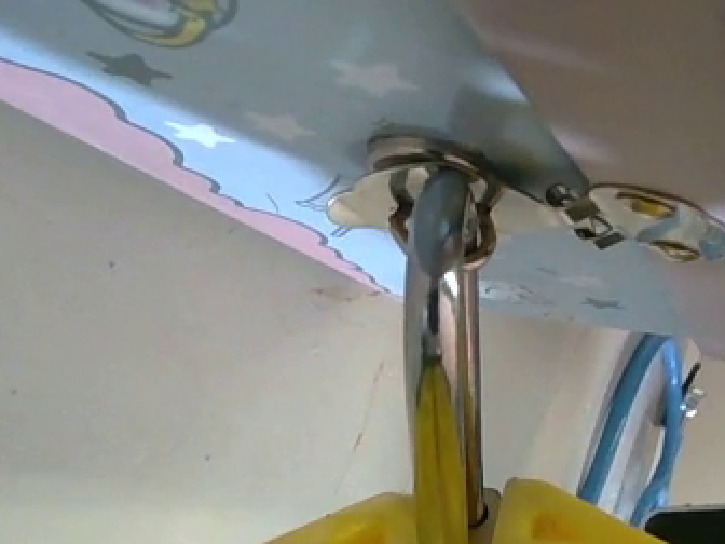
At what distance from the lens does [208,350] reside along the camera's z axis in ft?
0.476

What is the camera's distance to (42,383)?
119 millimetres

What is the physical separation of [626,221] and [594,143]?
18 mm

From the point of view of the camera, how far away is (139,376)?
13.3cm

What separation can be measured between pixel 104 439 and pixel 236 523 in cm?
4.2

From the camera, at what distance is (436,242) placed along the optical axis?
0.078 meters

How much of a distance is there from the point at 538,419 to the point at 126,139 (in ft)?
0.748

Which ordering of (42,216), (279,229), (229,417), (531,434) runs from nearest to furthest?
(42,216)
(279,229)
(229,417)
(531,434)

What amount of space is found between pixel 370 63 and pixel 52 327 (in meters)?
0.067

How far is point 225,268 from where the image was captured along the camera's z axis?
144mm

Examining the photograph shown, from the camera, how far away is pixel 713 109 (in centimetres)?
6.3

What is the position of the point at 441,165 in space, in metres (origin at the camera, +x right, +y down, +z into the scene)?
(0.008, -0.011, 0.083)

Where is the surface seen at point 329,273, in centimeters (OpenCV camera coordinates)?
(-0.6, 0.0, 17.0)

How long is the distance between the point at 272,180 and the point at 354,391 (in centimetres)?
8.9

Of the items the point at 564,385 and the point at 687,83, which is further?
the point at 564,385

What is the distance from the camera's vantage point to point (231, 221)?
0.143 m

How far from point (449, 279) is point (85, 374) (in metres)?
0.067

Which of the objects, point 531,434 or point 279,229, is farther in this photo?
point 531,434

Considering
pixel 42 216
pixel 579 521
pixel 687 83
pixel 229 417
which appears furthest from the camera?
pixel 229 417

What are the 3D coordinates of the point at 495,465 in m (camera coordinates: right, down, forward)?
(0.043, 0.062, 0.275)

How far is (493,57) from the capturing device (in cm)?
6.5

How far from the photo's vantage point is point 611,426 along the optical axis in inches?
15.18
